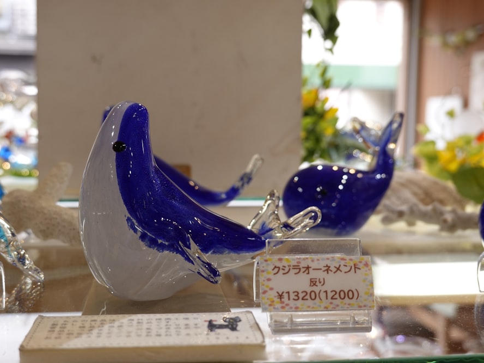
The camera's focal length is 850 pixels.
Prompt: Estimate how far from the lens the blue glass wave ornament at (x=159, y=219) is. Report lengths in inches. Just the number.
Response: 13.9

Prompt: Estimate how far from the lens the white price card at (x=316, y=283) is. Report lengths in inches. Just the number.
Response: 13.7

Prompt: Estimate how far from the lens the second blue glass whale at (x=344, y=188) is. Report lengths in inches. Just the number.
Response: 18.5

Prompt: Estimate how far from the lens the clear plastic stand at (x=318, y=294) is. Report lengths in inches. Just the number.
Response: 13.7

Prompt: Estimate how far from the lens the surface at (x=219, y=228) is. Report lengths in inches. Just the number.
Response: 14.4

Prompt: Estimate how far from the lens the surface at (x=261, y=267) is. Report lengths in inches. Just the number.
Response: 13.7

